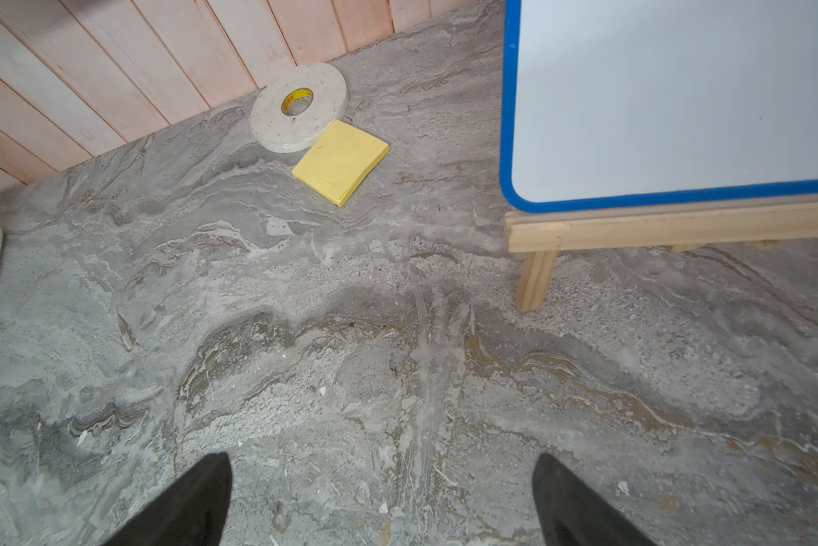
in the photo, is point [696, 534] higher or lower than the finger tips Point [696, 534] is lower in the photo.
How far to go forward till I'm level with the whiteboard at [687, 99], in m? Something like 0.089 metres.
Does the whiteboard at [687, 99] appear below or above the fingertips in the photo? The whiteboard at [687, 99] appears above the fingertips in the photo.
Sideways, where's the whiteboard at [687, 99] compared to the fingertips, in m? Roughly 0.125 metres right for the whiteboard at [687, 99].
